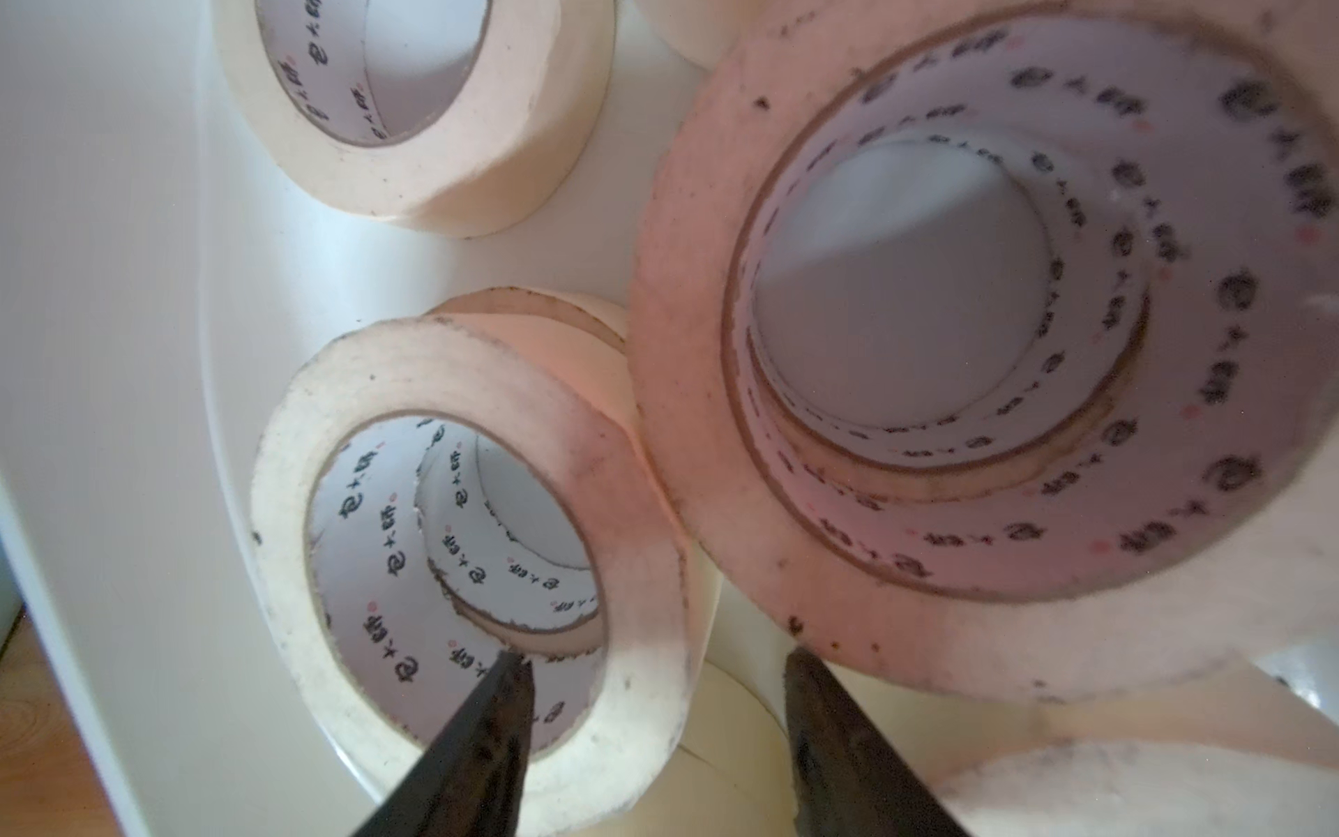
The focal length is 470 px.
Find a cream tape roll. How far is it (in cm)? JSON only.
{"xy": [448, 164], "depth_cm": 12.8}
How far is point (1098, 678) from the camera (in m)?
0.073
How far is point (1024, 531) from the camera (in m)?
0.085
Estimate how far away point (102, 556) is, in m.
0.133
